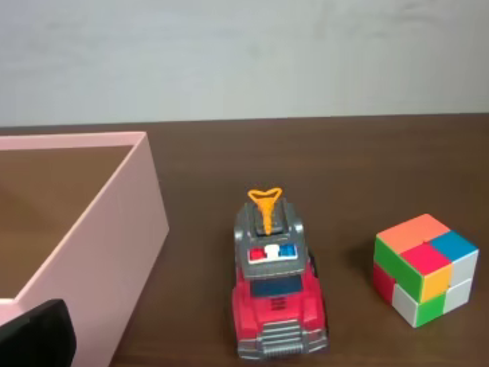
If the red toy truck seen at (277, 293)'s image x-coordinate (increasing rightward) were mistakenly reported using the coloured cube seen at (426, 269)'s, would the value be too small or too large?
too large
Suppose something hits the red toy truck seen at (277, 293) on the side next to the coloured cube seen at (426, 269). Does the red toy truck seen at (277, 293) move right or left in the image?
left
